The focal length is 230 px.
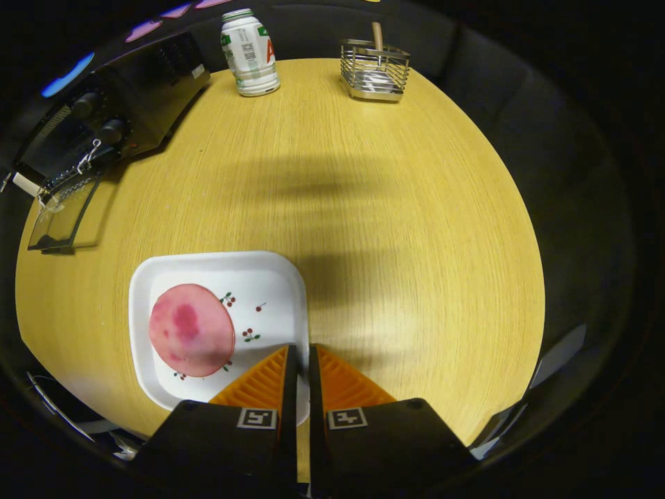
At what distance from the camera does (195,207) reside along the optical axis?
18.5cm

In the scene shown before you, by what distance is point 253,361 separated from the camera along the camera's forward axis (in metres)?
0.143

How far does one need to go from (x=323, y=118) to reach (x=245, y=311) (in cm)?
24.3

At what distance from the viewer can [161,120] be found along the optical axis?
0.170 meters

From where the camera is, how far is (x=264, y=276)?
165 millimetres

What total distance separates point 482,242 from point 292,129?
234mm

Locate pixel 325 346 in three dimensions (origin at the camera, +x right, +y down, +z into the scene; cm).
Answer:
(-0.3, 8.3, 15.6)

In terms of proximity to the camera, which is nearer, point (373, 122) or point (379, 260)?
point (379, 260)

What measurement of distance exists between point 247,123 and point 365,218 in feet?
0.634

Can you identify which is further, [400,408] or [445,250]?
[445,250]

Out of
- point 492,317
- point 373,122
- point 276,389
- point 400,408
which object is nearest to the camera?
point 400,408

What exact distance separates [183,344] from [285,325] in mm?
90

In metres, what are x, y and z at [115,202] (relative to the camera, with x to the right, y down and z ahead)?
(-0.278, -0.076, 0.187)

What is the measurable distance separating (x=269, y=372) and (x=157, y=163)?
0.293m

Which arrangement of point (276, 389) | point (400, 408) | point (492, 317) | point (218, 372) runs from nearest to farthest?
1. point (400, 408)
2. point (276, 389)
3. point (218, 372)
4. point (492, 317)

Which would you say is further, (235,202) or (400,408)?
(235,202)

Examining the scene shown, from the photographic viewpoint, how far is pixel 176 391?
12.4 cm

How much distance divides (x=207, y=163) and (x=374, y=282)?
0.215m

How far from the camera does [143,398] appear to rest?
0.394 feet

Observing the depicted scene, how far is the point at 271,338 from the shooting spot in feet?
0.492

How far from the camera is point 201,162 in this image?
0.659ft

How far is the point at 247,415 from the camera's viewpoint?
57 mm

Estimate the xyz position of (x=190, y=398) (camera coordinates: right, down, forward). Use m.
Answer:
(-0.117, 0.146, 0.124)
